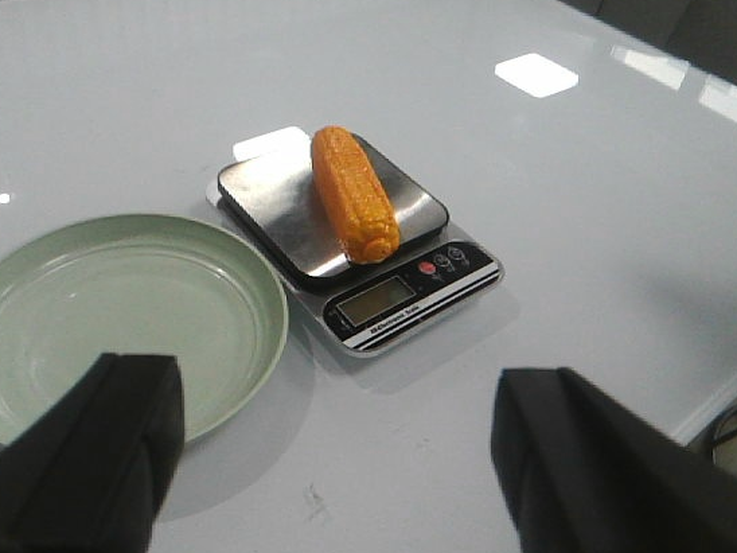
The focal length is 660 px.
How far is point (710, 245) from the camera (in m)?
0.564
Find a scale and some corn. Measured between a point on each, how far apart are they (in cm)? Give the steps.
Scale: at (370, 307), depth ~ 43.5 cm
Corn: at (355, 201), depth ~ 43.0 cm
Gap across the image ~ 7.1 cm
Depth gap = 43.5 - 43.0 = 0.5 cm
Total distance = sqrt(gap across the image**2 + depth gap**2) = sqrt(7.1**2 + 0.5**2) = 7.1 cm
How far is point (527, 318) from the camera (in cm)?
47.9
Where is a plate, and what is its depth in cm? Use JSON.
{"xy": [176, 287], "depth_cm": 45.5}
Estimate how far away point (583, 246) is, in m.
0.545
